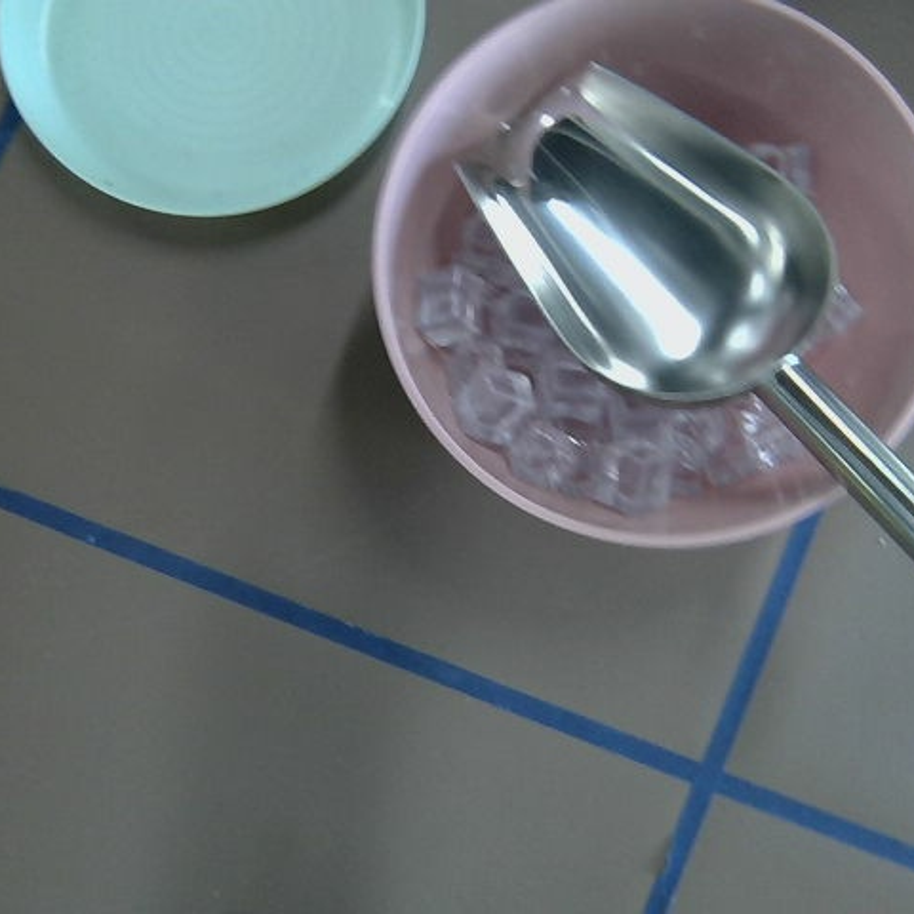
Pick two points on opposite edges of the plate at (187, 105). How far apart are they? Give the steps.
Physical size ≈ 16.6 cm
Edge pixels: (18, 107), (397, 107)
Size in the image = 397 - 18 = 379 px
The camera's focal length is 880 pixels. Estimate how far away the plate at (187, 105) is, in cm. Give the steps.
Depth = focal length × physical size / size in the image = 880 × 16.6 / 379 = 38.5 cm
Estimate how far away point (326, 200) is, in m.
0.398
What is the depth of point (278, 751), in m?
0.382
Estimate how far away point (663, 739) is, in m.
0.385
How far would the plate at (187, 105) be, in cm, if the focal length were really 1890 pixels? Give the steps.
Depth = focal length × physical size / size in the image = 1890 × 16.6 / 379 = 82.8 cm
